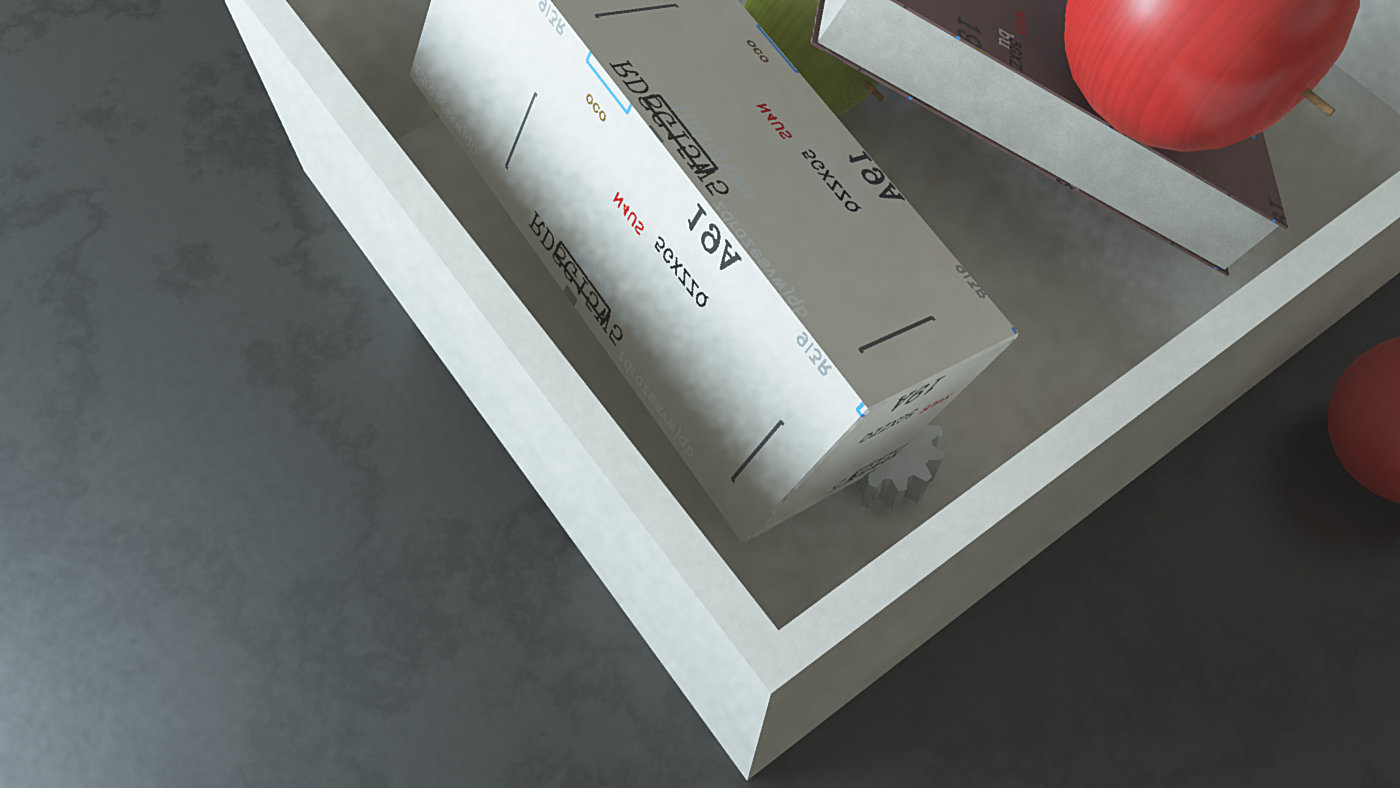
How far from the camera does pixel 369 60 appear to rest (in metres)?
0.441

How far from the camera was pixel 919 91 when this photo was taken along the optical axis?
15.20 inches

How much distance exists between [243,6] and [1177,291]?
0.351 meters

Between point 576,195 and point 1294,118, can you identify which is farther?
point 1294,118

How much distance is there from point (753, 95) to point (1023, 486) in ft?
0.481

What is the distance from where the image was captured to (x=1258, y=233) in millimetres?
405

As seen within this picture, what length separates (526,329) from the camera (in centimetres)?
30.5

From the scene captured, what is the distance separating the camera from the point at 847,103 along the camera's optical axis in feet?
1.517

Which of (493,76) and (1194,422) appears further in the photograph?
(1194,422)

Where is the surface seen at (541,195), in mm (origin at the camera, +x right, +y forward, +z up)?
(-51, 371, 64)

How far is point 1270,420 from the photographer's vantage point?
0.429 m

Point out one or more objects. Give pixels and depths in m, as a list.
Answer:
- box (714,236): 0.318 m

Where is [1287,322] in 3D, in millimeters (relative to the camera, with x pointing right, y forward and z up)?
(176, 347, 21)

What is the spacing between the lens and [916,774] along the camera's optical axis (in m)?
0.370

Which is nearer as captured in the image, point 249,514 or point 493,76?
point 493,76

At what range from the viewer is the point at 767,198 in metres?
0.328

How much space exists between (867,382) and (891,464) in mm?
100

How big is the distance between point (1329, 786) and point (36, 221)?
20.28 inches
